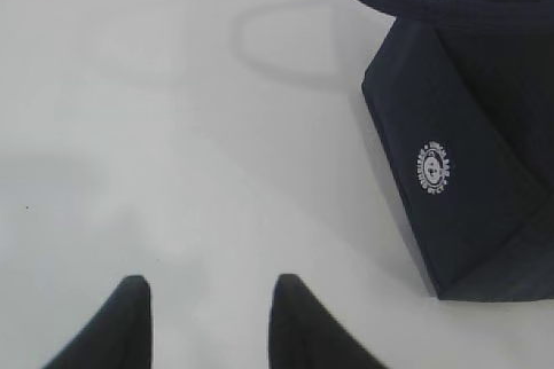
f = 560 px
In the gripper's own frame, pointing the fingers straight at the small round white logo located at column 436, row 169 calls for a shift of 112 mm right and 27 mm down.
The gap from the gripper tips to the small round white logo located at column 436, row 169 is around 195 mm.
